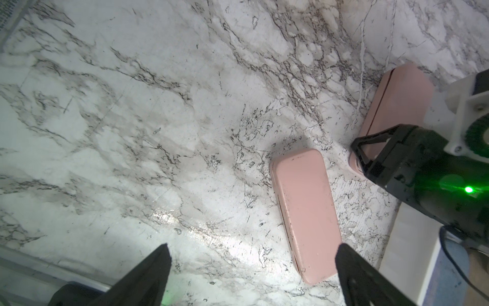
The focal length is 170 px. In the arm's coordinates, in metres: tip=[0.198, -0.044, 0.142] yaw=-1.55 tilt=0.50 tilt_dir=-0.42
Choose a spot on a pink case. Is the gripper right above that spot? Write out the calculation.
Pink case: at (298, 170)
Where the gripper would land: (226, 193)
Gap right in the picture ~ 0.087 m
Gap up in the picture ~ 0.030 m
Picture right, in the arm's axes = (cos(yaw), sin(yaw)) = (cos(-1.55), sin(-1.55)) = (0.021, -1.000)
Picture up, in the arm's axes = (-sin(yaw), cos(yaw)) = (1.000, 0.021)
Move = gap right * picture right + gap up * picture up = 0.087 * (0.021, -1.000) + 0.030 * (1.000, 0.021) = (0.032, -0.086) m
New position = tip + move = (0.198, -0.044) + (0.032, -0.086) = (0.230, -0.130) m
Distance to move = sqrt(0.032**2 + (-0.086)**2) = 0.092 m
Lined up (within 0.02 m)? 0.092 >= 0.02, so no
